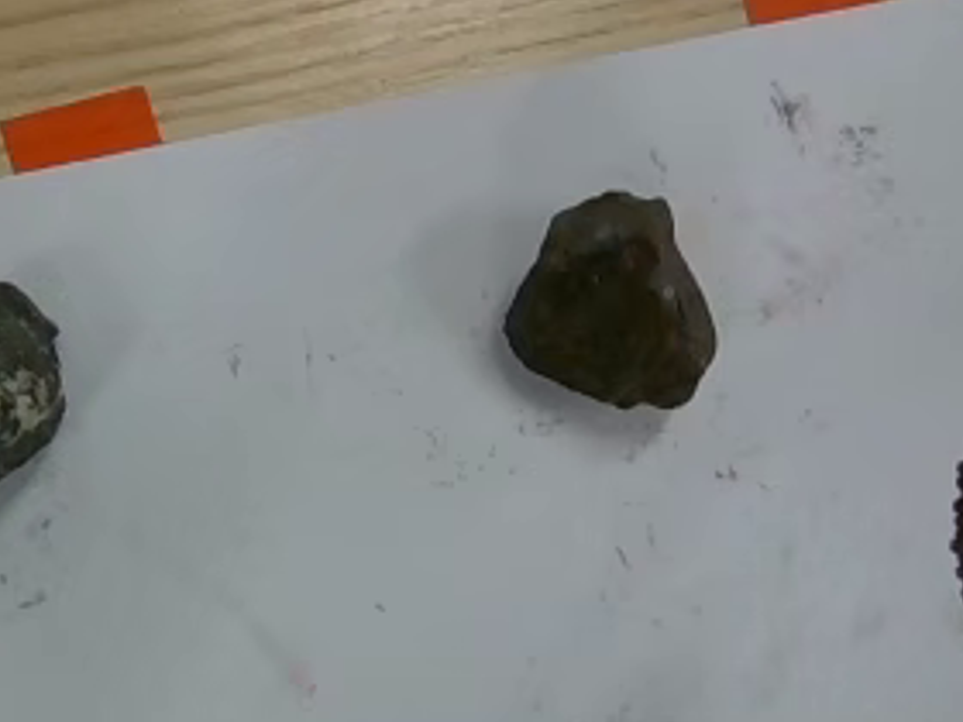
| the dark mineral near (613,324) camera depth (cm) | 17 |
